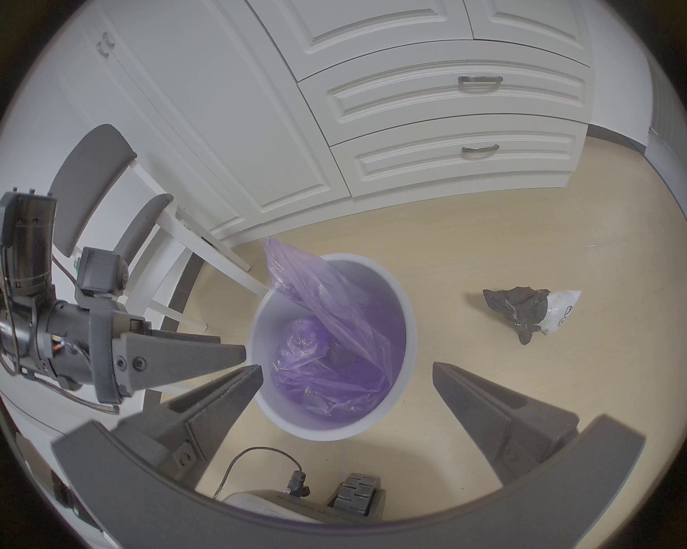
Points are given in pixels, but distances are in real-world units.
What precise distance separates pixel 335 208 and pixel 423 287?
1.332 feet

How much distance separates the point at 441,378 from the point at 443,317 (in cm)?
34.6

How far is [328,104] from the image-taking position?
1.102 feet

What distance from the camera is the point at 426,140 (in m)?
0.388

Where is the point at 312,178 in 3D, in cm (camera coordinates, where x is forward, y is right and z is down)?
(53.2, -9.5, -29.8)

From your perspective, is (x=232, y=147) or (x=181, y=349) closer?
(x=181, y=349)

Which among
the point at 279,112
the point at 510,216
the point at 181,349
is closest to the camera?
the point at 181,349

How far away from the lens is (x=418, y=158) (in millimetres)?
435

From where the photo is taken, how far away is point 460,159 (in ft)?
1.350

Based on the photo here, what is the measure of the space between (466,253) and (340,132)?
44.8 centimetres

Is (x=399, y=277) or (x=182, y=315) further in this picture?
(x=182, y=315)

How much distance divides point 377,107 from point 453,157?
9.68 inches

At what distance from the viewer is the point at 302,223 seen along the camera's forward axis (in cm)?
72.1

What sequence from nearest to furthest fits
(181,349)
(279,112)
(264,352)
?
1. (181,349)
2. (264,352)
3. (279,112)

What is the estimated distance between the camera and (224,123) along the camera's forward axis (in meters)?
0.361

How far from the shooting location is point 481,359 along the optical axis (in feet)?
1.001

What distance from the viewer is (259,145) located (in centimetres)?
43.2

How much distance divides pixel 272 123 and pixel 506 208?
2.324ft

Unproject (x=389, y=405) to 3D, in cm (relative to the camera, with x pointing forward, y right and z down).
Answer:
(14.4, 4.1, 11.8)

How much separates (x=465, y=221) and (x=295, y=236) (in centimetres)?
60.7

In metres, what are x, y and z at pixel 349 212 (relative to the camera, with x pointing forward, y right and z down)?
(0.653, 0.020, -0.227)

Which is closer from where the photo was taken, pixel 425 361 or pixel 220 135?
pixel 425 361

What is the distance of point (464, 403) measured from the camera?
0.061 meters
